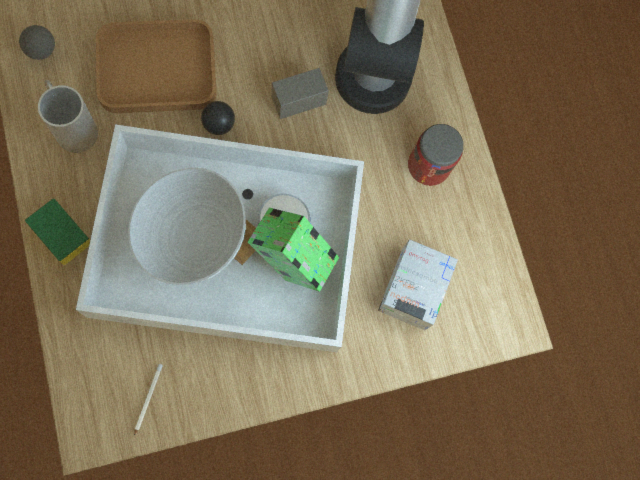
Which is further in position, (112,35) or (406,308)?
(112,35)

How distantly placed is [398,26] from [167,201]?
44.8cm

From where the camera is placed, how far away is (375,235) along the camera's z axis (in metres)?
1.30

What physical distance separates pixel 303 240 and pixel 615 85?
1.55 meters

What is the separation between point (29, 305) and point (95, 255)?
0.95m

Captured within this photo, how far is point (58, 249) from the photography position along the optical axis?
1.23m

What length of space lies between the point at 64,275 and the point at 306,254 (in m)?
0.40

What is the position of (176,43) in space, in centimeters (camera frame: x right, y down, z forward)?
(-25.0, -34.2, 136.2)

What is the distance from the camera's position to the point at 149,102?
52.40 inches

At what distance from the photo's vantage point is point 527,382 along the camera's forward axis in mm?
2090

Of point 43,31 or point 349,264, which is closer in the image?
point 349,264

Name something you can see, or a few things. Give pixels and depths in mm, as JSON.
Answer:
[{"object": "sponge", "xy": [58, 231], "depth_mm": 1232}, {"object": "jar", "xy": [435, 154], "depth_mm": 1235}]

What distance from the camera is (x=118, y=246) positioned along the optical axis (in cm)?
126.5

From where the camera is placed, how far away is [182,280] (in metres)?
1.18

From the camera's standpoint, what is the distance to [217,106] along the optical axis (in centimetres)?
128.2

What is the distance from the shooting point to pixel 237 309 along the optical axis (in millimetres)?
1254

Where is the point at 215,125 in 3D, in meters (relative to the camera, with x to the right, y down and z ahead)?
(-0.171, -0.188, 1.283)

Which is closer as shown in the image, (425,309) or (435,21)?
(425,309)
